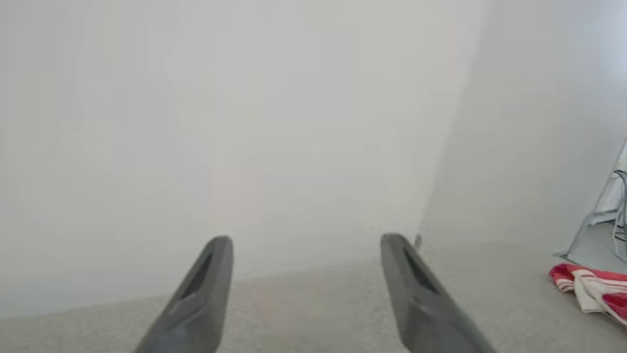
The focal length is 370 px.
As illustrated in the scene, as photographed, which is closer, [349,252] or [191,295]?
[191,295]

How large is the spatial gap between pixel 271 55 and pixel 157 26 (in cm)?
13.2

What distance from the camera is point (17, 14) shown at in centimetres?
31.2

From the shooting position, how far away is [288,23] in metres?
0.450

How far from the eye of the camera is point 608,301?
1.224ft

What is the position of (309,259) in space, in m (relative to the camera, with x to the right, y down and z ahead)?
(-0.006, 0.134, 0.591)

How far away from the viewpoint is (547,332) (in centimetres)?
32.0

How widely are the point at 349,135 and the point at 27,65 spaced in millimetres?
390

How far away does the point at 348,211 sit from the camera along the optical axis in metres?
0.606

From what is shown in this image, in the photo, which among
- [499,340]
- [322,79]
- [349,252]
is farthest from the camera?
[349,252]

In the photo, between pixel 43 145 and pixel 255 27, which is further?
pixel 255 27

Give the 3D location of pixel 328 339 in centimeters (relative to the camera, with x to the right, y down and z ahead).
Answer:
(1.2, 12.7, 28.1)

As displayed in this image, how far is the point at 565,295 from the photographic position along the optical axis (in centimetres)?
38.6

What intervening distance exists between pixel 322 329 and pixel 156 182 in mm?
257

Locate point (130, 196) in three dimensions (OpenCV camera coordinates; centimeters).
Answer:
(-20.6, 2.3, 41.2)

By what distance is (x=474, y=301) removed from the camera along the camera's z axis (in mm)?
359

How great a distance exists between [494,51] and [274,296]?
1.924ft

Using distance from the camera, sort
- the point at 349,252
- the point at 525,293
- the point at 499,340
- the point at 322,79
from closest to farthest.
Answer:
the point at 499,340 < the point at 525,293 < the point at 322,79 < the point at 349,252

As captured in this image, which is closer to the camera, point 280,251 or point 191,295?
point 191,295

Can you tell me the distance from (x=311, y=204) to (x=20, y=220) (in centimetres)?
35.4

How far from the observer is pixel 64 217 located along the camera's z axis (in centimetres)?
38.2

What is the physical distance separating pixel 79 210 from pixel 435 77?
54.4 cm

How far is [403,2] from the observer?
1.738 feet
